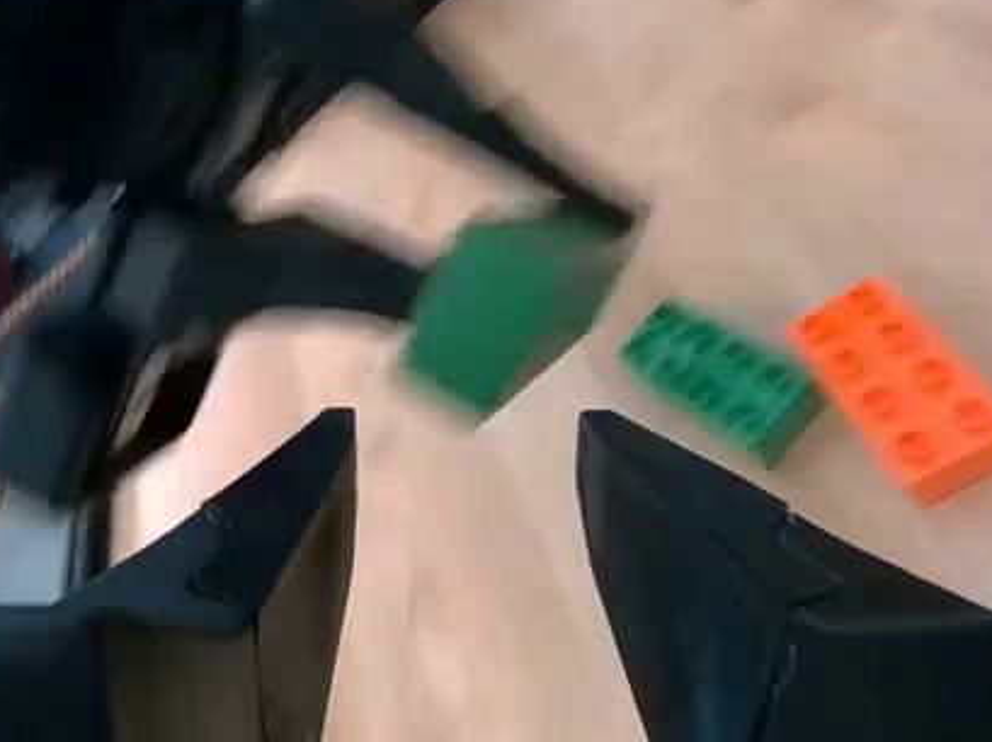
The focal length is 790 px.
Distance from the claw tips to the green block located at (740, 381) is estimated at 17.9 centimetres.
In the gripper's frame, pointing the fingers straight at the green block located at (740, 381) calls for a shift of 10.0 centimetres right and 5.4 centimetres down.
